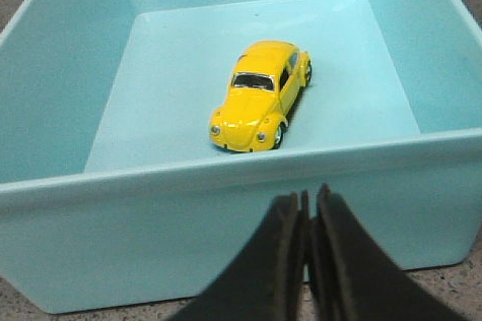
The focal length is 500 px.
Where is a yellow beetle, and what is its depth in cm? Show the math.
Position in the image: (272, 70)
Endpoints: (229, 82), (289, 110)
Apparent size = √((289 - 229)² + (110 - 82)²) = 66 px
Real size ≈ 4.4 cm
Depth = focal length · real size / apparent size = 500 · 4.4 / 66 = 33.3 cm
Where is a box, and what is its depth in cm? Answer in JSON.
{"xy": [113, 202], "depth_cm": 19.0}
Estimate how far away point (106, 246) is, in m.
0.210
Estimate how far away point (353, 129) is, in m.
0.334
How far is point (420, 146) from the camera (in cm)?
18.4
